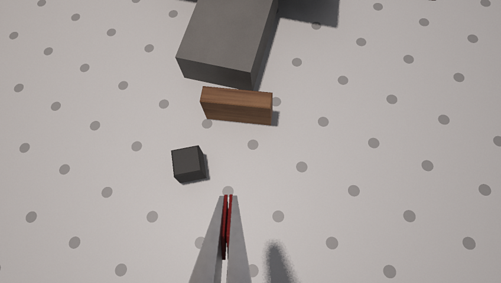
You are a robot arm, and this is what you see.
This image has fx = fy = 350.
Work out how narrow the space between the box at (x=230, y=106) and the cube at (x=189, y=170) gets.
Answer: 3.4 centimeters
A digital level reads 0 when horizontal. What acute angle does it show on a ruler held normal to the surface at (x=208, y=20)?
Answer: 90 degrees
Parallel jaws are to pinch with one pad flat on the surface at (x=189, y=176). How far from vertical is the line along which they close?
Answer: 89 degrees
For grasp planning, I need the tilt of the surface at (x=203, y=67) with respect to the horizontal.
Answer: 90 degrees
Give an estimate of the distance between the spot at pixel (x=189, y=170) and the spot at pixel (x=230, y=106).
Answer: 6.3 centimeters
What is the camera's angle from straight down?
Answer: 21 degrees
